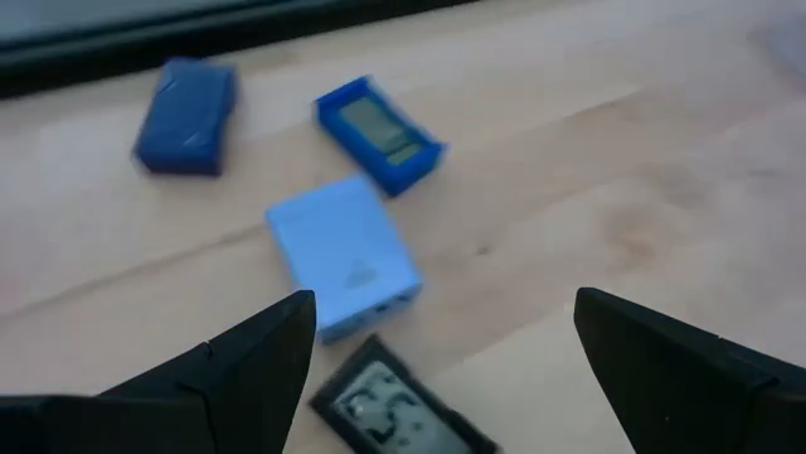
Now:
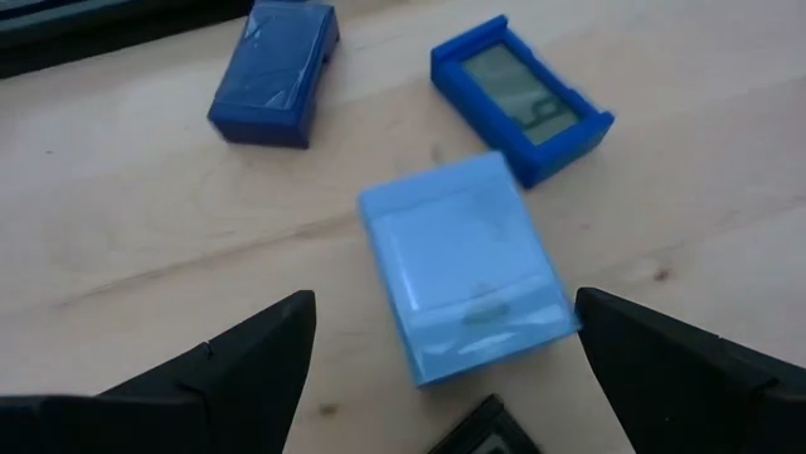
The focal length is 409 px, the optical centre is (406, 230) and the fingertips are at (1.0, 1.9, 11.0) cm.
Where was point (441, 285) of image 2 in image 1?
[331, 264]
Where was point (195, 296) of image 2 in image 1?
[136, 299]
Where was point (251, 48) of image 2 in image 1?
[167, 99]
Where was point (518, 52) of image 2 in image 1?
[378, 101]
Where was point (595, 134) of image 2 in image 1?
[433, 158]
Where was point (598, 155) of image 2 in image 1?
[440, 172]
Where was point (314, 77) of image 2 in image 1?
[222, 121]
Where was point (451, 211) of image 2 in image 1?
[336, 216]
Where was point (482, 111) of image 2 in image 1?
[356, 144]
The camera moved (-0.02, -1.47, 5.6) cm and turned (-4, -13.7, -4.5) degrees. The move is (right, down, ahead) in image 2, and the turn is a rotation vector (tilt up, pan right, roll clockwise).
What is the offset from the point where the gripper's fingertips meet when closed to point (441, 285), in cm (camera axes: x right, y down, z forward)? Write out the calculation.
In image 1: (331, 264)
Lens distortion: small
Without the rotation = (331, 264) rotated by (4, 13.7, 4.5) degrees = (428, 233)
Disparity in y = 233 − 285 = -52 px
Pixels from centre = 233 − 230 = 3 px
Depth = (focal length × move down − pixels from centre × move ahead) ÷ disparity = (409 × (-1.47) − 3 × 5.6) ÷ (-52) = (-601.23 − 16.8) ÷ (-52) = -618.03 ÷ (-52) = 11.9 cm
Right of the camera = (x − centre x) × depth ÷ focal length = (441 − 406) × 11.9 ÷ 409 = 1.0 cm
Down from the camera = (y − centre y) × depth ÷ focal length = (285 − 230) × 11.9 ÷ 409 = 1.6 cm
Offset = (right, down, depth) − fingertips = (1.0, 1.6, 11.9) − (1.0, 1.9, 11.0) = (0.0, -0.3, 0.9) cm
Between the fingers? maybe
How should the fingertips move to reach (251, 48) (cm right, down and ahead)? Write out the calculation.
In image 1: (167, 99)
Lens distortion: small
Without the rotation = (167, 99) rotated by (4, 13.7, 4.5) degrees = (291, 68)
Disparity in x = 291 − 251 = 40 px
Pixels from centre = 291 − 406 = -115 px
Depth = (focal length × move right − pixels from centre × move ahead) ÷ disparity = (409 × (-0.02) − (-115) × 5.6) ÷ 40 = (-8.18 − (-644)) ÷ 40 = 635.82 ÷ 40 = 15.9 cm
Right of the camera = (x − centre x) × depth ÷ focal length = (251 − 406) × 15.9 ÷ 409 = -6.0 cm
Down from the camera = (y − centre y) × depth ÷ focal length = (48 − 230) × 15.9 ÷ 409 = -7.1 cm
Offset = (right, down, depth) − fingertips = (-6.0, -7.1, 15.9) − (1.0, 1.9, 11.0) = (-7.0, -9.0, 4.9) cm
Between the fingers? no
